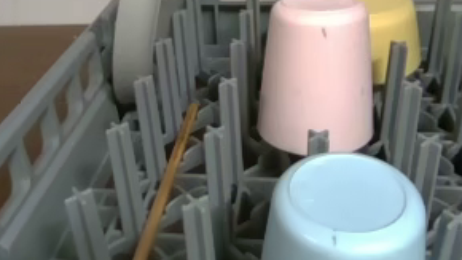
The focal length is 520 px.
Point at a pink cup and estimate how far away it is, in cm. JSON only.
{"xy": [317, 82], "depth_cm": 29.7}
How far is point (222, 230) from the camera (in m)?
0.298
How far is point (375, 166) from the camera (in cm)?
21.1
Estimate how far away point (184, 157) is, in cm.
36.6
